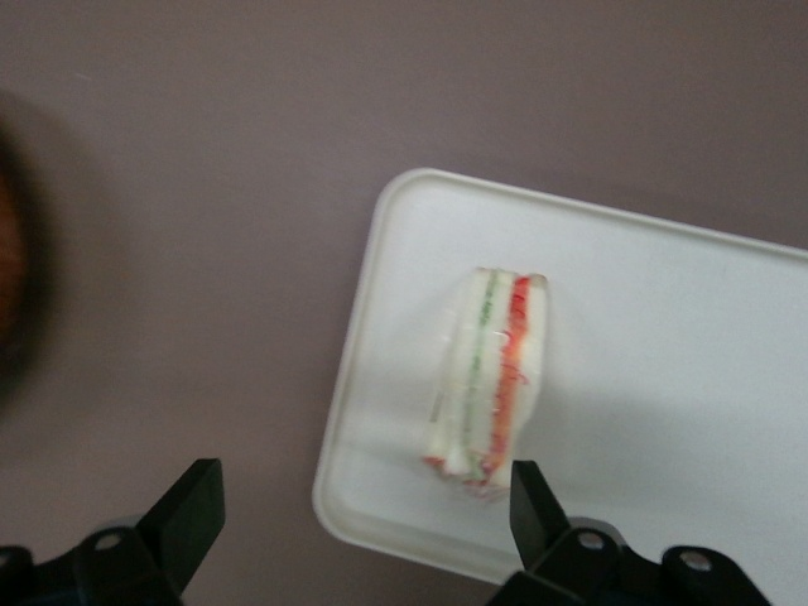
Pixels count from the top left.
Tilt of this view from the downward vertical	7 deg
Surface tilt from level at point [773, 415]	0 deg
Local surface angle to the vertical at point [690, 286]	90 deg
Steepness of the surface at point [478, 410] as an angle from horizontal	46 deg
